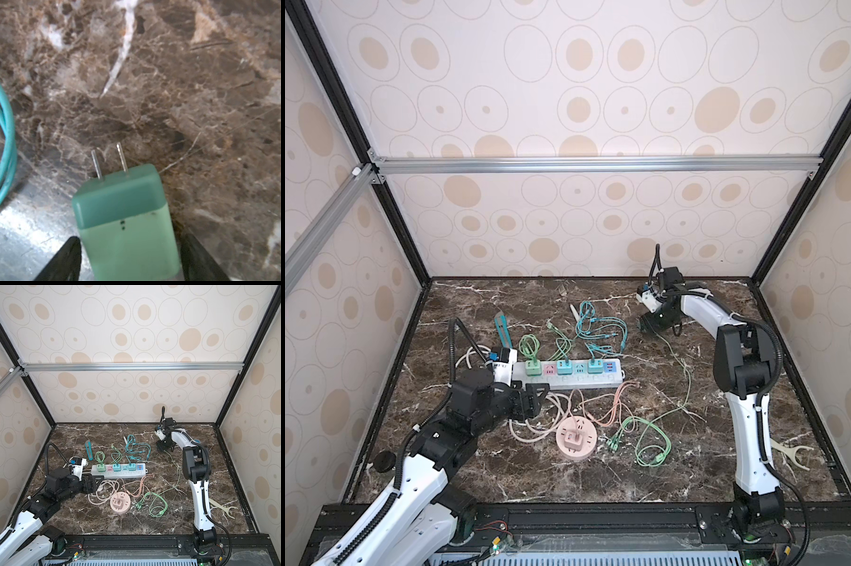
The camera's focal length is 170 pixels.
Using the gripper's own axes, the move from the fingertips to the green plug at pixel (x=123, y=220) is 3mm left, 28mm up and 10mm back.
